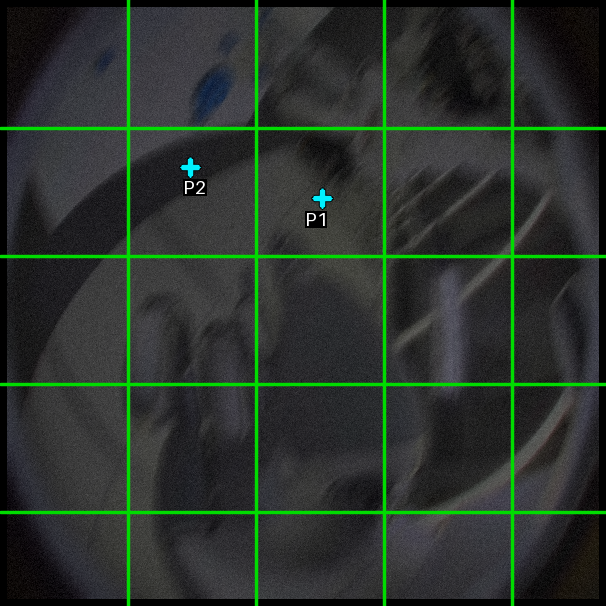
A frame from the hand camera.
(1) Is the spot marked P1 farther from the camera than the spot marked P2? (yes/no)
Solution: Yes.
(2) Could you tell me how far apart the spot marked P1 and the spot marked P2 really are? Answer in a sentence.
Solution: In the real scene, the spot marked P1 and the spot marked P2 are separated by 3.6 ft, point to point.
